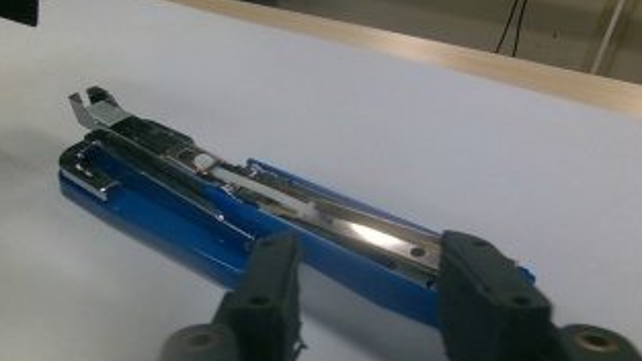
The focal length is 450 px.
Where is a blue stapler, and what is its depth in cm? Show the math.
Position in the image: (197, 204)
Edges: (221, 284), (272, 166)
Size in the image = √((272 − 221)² + (284 − 166)²) = 129 px
True size ≈ 4.9 cm
Depth = focal length × true size / size in the image = 450 × 4.9 / 129 = 17.1 cm
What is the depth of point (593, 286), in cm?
16.7
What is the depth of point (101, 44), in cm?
36.1
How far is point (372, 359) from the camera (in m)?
0.147
